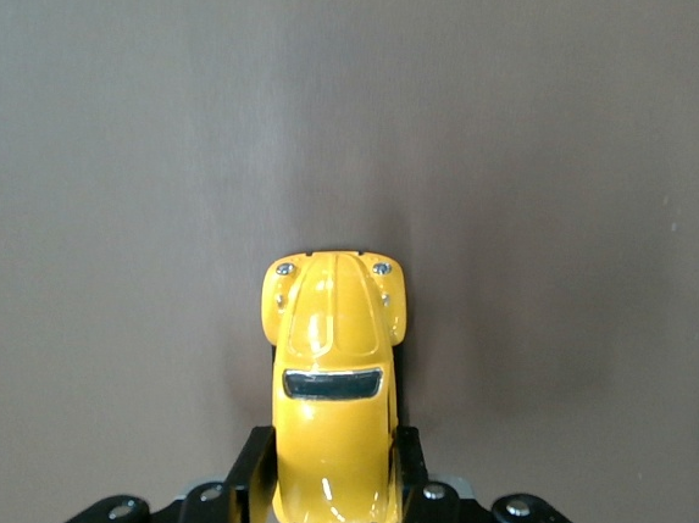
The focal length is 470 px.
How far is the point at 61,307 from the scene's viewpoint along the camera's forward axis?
0.17 meters

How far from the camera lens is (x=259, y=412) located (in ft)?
0.56

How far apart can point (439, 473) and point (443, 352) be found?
0.05 meters

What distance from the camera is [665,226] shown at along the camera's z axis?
16.1 cm

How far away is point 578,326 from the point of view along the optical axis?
165 mm

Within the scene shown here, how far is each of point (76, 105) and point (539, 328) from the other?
0.585ft

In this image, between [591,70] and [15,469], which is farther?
[15,469]

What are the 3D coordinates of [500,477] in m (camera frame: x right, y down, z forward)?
(0.056, 0.080, 0.172)

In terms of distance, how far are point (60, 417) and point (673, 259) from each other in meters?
0.23

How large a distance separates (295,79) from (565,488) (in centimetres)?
17.7

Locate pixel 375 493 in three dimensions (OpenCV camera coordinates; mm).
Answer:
(8, 69, 138)

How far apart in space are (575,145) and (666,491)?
5.26 inches

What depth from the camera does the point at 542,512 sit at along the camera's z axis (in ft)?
0.34

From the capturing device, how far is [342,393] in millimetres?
136

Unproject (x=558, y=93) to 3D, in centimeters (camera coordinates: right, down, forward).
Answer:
(7.0, -5.7, 15.8)

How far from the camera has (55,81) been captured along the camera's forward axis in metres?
0.16

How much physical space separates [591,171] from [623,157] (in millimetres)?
12

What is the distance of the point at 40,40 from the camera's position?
162 millimetres

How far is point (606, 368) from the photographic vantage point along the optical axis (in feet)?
0.55
